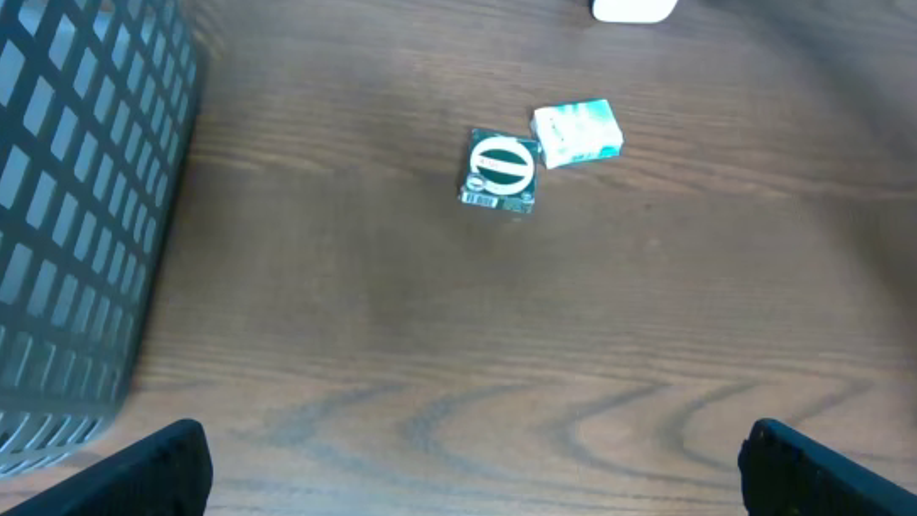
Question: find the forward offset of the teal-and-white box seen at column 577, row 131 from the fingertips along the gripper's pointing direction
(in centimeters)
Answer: 42 centimeters.

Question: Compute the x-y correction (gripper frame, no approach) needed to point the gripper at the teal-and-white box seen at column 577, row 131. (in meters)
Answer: Right 0.09 meters and down 0.04 meters.

